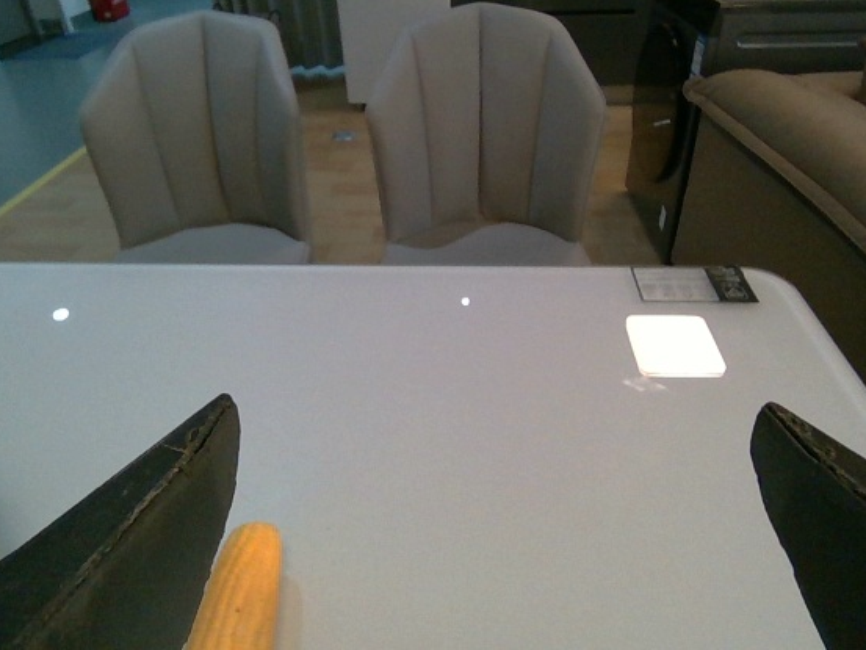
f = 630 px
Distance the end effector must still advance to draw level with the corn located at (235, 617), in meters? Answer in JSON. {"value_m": 0.149}
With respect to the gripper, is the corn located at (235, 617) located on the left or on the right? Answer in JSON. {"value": "left"}
